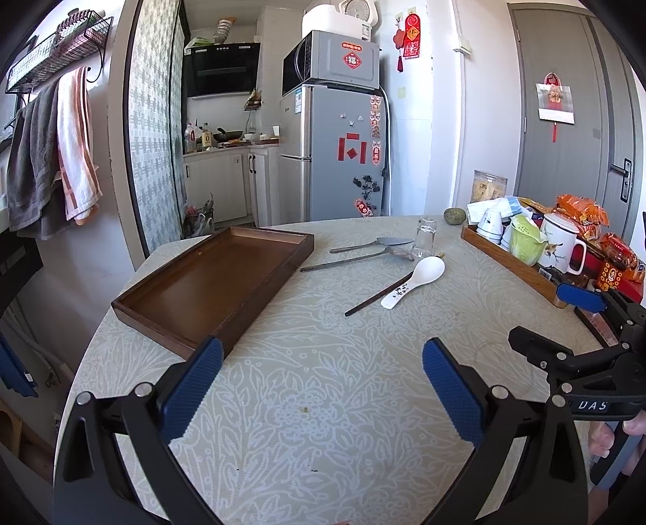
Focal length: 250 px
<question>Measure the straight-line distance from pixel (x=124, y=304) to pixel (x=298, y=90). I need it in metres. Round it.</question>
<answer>0.94</answer>
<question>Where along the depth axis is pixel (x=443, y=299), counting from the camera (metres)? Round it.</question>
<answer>0.30</answer>
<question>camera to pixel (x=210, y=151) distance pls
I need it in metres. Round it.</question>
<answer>1.82</answer>
